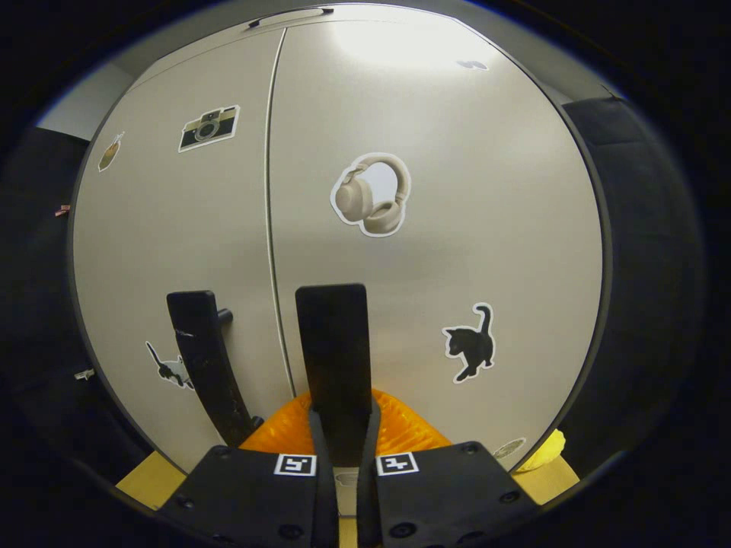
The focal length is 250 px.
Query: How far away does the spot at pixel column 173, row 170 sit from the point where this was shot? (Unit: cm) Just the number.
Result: 11.7
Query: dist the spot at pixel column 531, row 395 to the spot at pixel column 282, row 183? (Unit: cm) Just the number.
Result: 25.9
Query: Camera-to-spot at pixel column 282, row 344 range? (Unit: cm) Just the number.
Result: 13.3
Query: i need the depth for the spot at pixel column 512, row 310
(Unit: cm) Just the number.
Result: 13.7
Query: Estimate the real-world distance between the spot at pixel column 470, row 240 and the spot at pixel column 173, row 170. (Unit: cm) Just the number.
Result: 20.5
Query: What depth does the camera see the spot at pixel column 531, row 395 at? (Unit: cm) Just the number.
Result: 14.8
